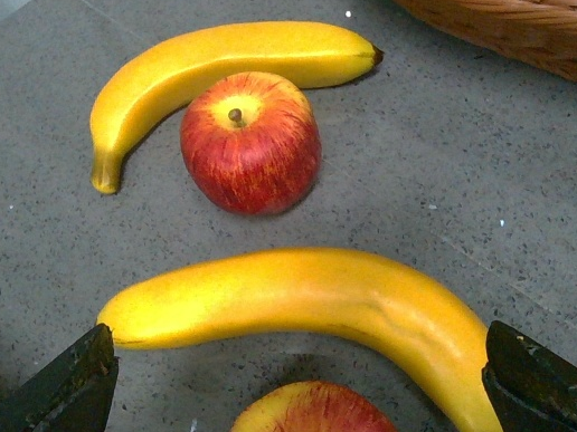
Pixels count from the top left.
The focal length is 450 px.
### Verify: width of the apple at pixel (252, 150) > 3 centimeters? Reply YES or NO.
YES

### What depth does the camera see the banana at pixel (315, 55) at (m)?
About 0.262 meters.

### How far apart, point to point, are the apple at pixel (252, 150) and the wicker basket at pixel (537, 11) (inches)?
Best guess: 6.5 inches.

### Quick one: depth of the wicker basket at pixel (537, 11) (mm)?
223 millimeters, roughly.

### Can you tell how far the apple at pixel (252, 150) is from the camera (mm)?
That's 201 millimeters.

